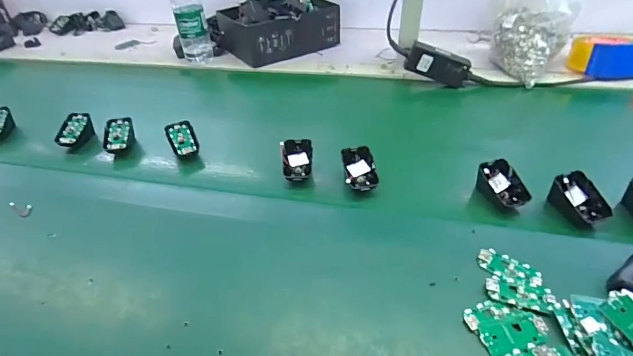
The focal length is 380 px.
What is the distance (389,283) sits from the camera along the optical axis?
1.439 ft

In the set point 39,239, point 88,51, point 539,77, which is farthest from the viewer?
point 88,51

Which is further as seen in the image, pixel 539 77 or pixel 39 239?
pixel 539 77

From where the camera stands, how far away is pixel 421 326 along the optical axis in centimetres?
39.2

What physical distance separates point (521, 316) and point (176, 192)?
454mm

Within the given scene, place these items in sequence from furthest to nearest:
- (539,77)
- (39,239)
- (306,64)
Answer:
(306,64)
(539,77)
(39,239)

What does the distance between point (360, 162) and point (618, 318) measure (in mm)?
332

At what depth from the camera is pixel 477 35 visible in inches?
37.75

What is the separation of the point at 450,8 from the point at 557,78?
32.0cm

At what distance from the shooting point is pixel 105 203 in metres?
0.536

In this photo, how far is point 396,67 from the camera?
2.719ft

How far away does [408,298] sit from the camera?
0.420 m

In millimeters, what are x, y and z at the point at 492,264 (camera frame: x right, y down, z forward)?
(196, 99, 437)

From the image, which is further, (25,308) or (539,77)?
(539,77)

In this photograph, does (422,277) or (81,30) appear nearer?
(422,277)

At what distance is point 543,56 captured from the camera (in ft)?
2.494

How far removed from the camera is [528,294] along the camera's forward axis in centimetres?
40.7

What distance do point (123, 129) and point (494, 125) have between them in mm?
750

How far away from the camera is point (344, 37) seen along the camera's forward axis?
1007 mm

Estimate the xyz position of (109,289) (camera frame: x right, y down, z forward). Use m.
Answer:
(-0.245, 0.133, 0.434)

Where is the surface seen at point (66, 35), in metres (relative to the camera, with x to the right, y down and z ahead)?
(-0.746, -0.425, 1.122)

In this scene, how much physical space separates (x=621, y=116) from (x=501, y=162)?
0.478 metres

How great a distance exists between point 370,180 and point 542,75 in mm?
463
